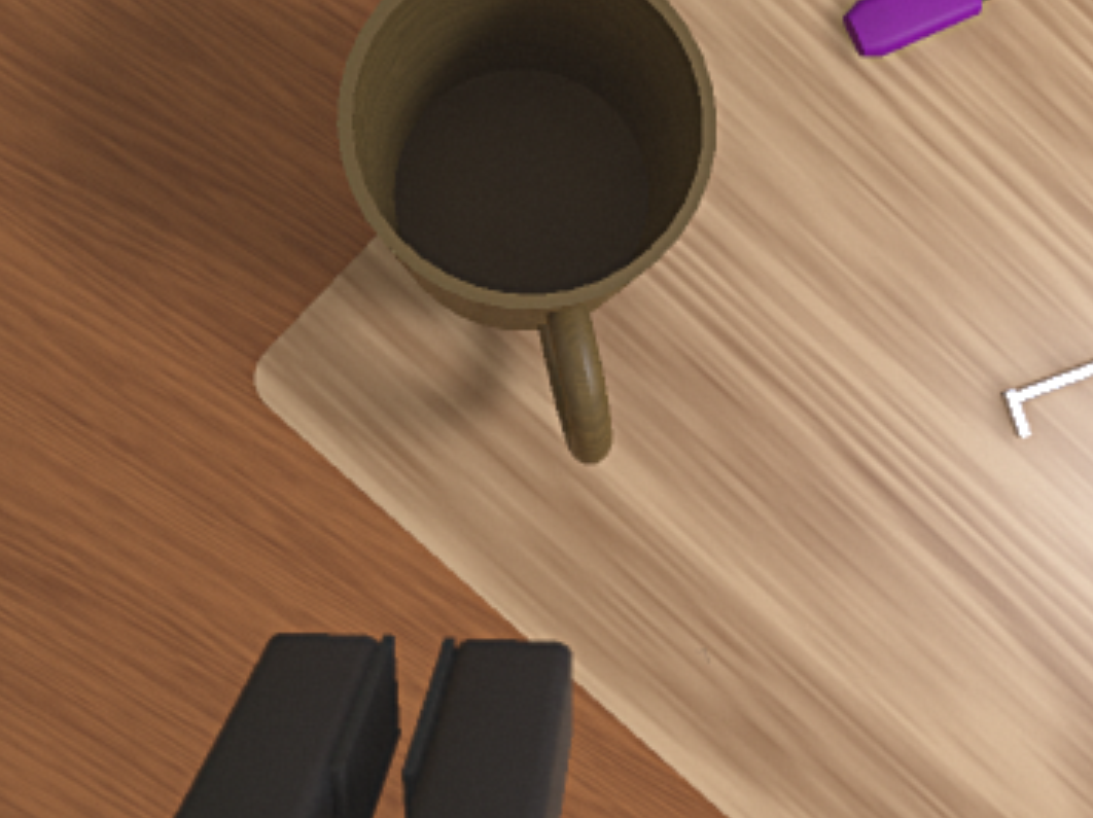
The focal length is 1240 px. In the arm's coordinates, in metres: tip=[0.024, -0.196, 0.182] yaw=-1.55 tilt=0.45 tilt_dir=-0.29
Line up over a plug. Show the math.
Plug: at (924, 4)
Spot straight below the gripper: (475, 486)
Error right in the picture ≈ 0.128 m
Error up in the picture ≈ 0.146 m
Picture right, in the arm's axes = (cos(yaw), sin(yaw)) = (cos(-1.55), sin(-1.55)) = (0.021, -1.000)
Picture up, in the arm's axes = (-sin(yaw), cos(yaw)) = (1.000, 0.021)
Move = error right × picture right + error up × picture up = 0.128 × (0.021, -1.000) + 0.146 × (1.000, 0.021) = (0.149, -0.125) m
New position = tip + move = (0.024, -0.196) + (0.149, -0.125) = (0.173, -0.321) m
Distance to move = √(0.149² + (-0.125)²) = 0.194 m
Lined up already (within 0.02 m)? 0.194 ≥ 0.02, so no
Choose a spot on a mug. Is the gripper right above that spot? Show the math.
Mug: at (529, 143)
Spot straight below the gripper: (475, 486)
Error right in the picture ≈ 0.011 m
Error up in the picture ≈ 0.099 m
Picture right, in the arm's axes = (cos(yaw), sin(yaw)) = (cos(-1.55), sin(-1.55)) = (0.021, -1.000)
Picture up, in the arm's axes = (-sin(yaw), cos(yaw)) = (1.000, 0.021)
Move = error right × picture right + error up × picture up = 0.011 × (0.021, -1.000) + 0.099 × (1.000, 0.021) = (0.099, -0.009) m
New position = tip + move = (0.024, -0.196) + (0.099, -0.009) = (0.123, -0.205) m
Distance to move = √(0.099² + (-0.009)²) = 0.099 m
Lined up (within 0.02 m)? 0.099 ≥ 0.02, so no
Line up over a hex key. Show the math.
Hex key: at (1045, 387)
Spot straight below the gripper: (475, 486)
Error right in the picture ≈ 0.169 m
Error up in the picture ≈ 0.032 m
Picture right, in the arm's axes = (cos(yaw), sin(yaw)) = (cos(-1.55), sin(-1.55)) = (0.021, -1.000)
Picture up, in the arm's axes = (-sin(yaw), cos(yaw)) = (1.000, 0.021)
Move = error right × picture right + error up × picture up = 0.169 × (0.021, -1.000) + 0.032 × (1.000, 0.021) = (0.036, -0.168) m
New position = tip + move = (0.024, -0.196) + (0.036, -0.168) = (0.060, -0.364) m
Distance to move = √(0.036² + (-0.168)²) = 0.172 m
Lined up already (within 0.02 m)? 0.172 ≥ 0.02, so no
